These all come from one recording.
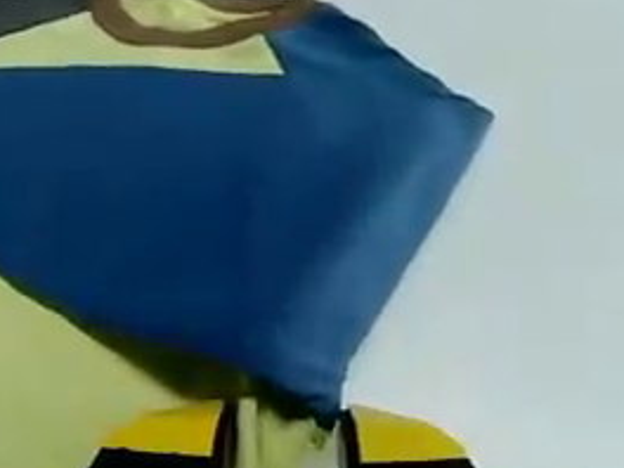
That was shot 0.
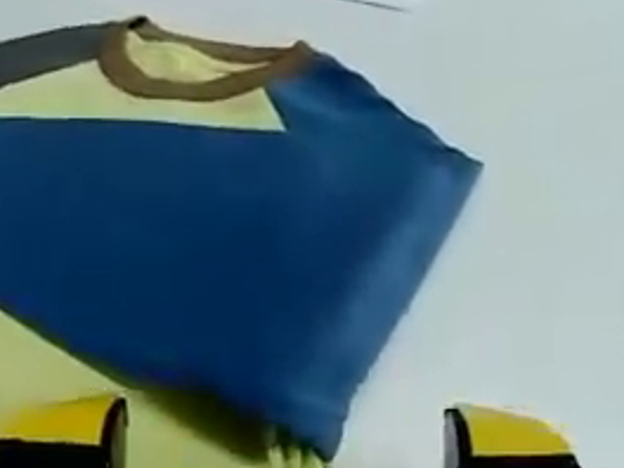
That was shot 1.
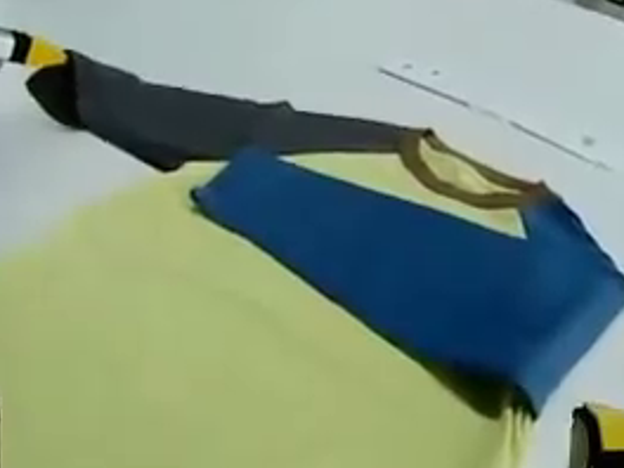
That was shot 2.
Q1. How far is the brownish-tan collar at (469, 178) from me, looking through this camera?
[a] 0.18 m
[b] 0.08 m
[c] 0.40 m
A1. c

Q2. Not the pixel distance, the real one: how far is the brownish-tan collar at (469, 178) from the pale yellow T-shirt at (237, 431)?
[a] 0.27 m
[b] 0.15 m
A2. a

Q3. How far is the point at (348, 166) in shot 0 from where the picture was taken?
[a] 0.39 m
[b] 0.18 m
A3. b

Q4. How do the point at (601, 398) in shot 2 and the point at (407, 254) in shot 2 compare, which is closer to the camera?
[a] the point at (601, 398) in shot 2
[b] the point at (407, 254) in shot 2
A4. a

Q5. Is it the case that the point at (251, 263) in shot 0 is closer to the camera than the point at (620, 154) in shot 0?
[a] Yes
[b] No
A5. a

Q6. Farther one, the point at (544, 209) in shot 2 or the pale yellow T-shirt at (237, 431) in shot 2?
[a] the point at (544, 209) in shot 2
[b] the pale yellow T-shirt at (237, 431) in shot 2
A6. a

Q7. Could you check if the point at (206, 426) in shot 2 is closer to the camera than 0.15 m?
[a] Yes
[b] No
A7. b

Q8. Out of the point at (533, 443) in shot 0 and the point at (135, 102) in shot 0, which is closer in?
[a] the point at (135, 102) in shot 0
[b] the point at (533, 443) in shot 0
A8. b

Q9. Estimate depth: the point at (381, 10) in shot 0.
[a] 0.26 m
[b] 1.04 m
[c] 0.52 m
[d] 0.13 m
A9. a

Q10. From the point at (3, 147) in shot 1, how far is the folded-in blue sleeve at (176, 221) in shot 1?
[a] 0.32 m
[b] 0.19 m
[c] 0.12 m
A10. c

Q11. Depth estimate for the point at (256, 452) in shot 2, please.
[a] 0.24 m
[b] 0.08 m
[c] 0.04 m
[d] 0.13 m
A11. a

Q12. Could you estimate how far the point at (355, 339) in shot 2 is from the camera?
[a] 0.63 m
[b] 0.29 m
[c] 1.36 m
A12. b

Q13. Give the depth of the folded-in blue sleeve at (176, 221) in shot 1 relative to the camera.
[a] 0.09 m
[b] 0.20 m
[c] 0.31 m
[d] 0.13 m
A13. b

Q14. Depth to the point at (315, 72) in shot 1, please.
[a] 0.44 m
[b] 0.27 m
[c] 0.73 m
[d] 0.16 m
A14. b

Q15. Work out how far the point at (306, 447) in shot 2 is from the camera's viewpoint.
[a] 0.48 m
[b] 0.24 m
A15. b

